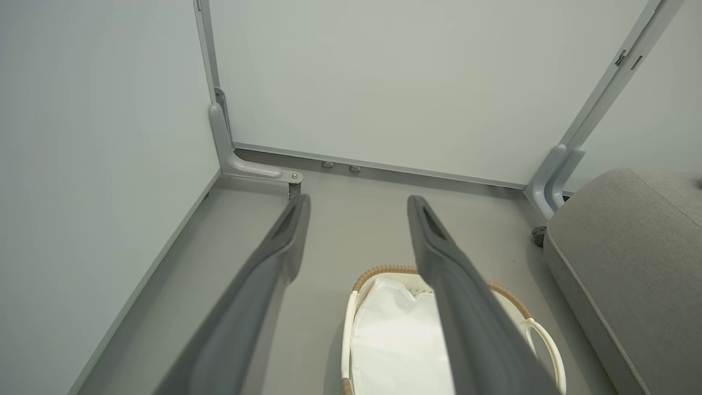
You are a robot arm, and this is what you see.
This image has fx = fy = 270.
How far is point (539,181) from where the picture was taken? about 0.825 metres
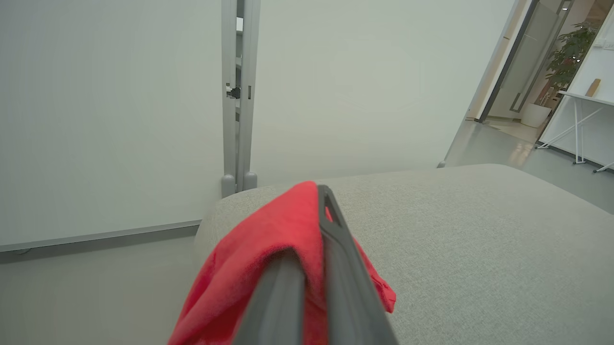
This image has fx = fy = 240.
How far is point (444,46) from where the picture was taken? about 0.830 metres
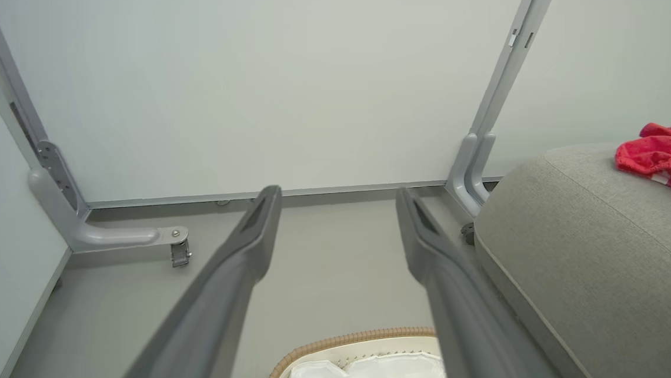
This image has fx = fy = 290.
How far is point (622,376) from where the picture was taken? about 0.382 metres
